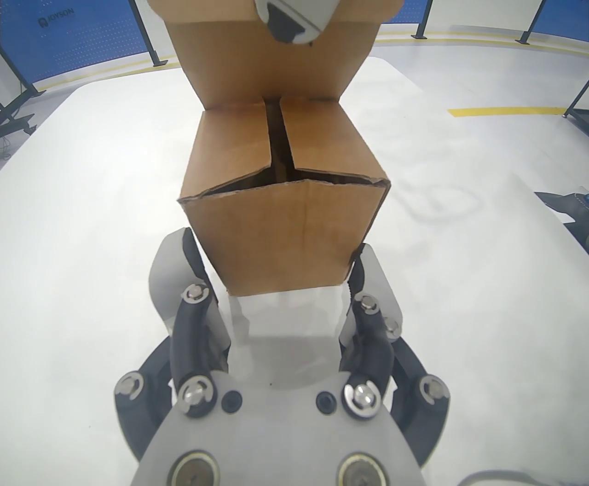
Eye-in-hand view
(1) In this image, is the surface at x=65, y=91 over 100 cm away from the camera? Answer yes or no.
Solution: yes
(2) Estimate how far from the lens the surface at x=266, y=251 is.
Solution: 11.0 cm
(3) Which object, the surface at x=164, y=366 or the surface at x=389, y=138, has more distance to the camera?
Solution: the surface at x=389, y=138
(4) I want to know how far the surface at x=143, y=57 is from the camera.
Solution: 222.4 cm
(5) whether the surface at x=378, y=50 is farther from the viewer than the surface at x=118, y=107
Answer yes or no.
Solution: yes
